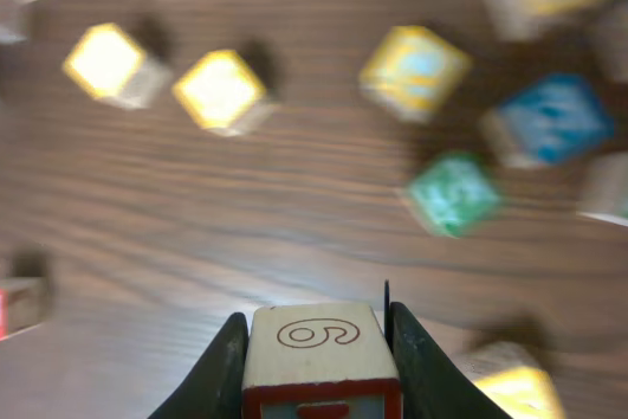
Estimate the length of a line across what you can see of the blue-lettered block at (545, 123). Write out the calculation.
Physical span ≈ 3.4 cm
Opposite edges: (526, 90), (566, 158)
Span in the image = √((566 − 526)² + (158 − 90)²) = 79 px
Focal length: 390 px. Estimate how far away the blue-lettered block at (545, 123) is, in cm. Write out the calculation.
Depth = focal length × physical span / span in the image = 390 × 3.4 / 79 = 16.8 cm
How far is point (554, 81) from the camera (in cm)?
16.4
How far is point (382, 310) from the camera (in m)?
0.209
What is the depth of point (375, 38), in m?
0.207
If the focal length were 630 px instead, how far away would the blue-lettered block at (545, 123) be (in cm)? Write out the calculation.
Depth = focal length × physical span / span in the image = 630 × 3.4 / 79 = 27.1 cm
